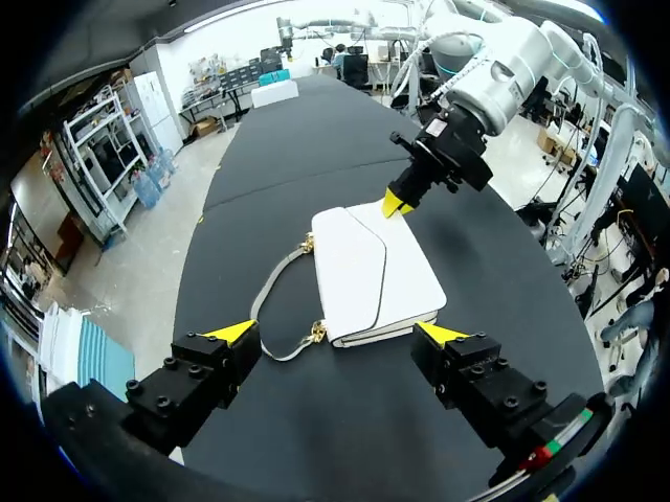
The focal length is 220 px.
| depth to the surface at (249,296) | 33 cm. |
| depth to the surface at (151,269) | 155 cm. |
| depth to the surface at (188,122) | 393 cm. |
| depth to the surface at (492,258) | 31 cm. |
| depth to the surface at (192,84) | 341 cm. |
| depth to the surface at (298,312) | 30 cm. |
